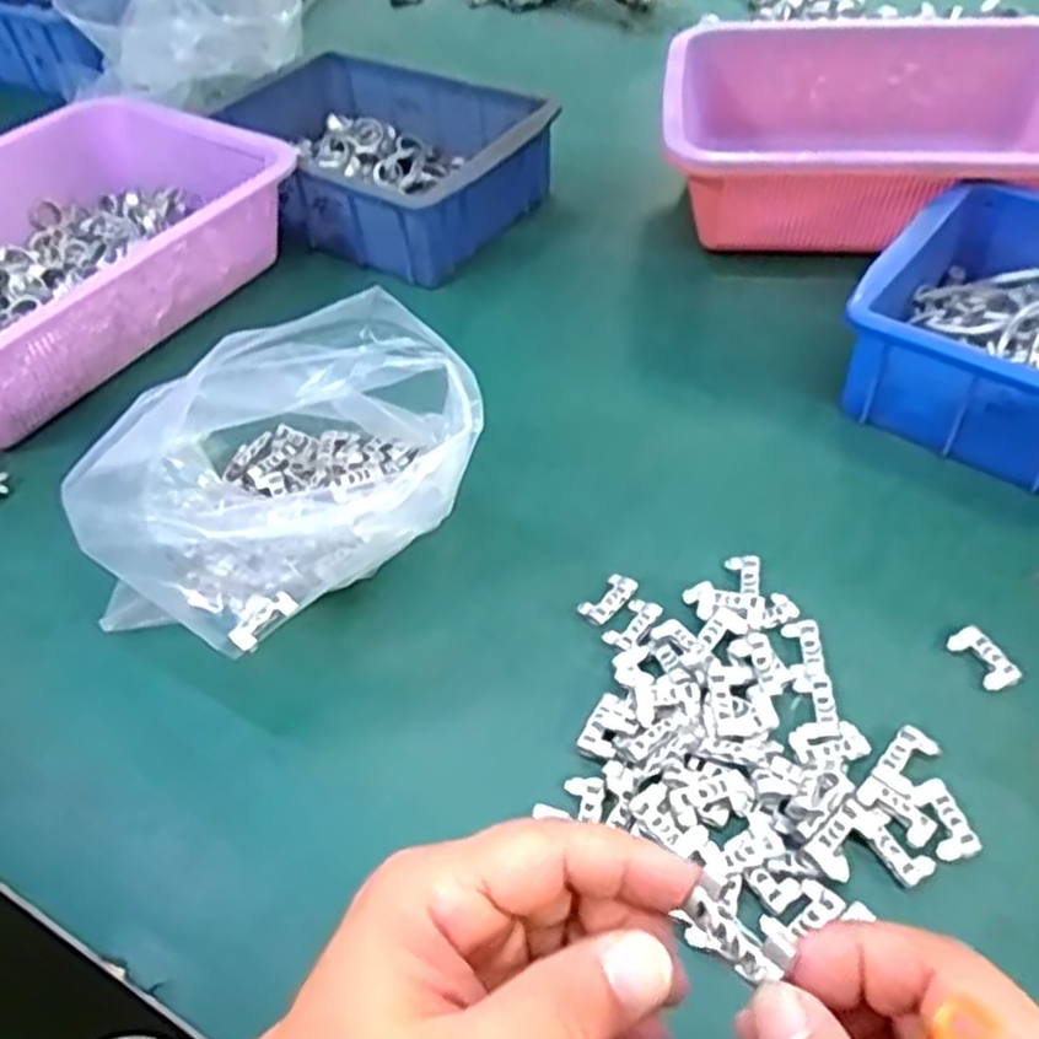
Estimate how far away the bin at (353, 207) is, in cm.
67.2
